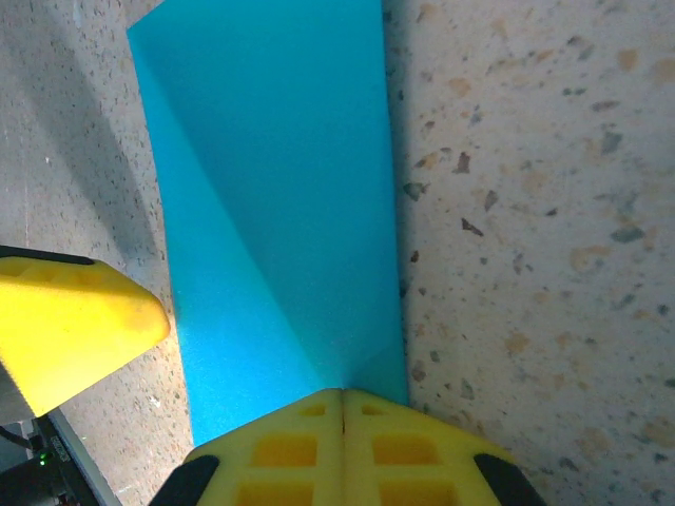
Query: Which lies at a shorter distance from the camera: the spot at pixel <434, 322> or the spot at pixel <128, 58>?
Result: the spot at pixel <434, 322>
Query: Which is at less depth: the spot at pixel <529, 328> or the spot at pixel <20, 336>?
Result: the spot at pixel <529, 328>
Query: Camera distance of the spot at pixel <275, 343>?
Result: around 10.8 centimeters
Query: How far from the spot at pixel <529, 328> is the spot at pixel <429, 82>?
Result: around 4.2 centimeters
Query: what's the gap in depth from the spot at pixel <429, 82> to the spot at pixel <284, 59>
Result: around 2.1 centimeters
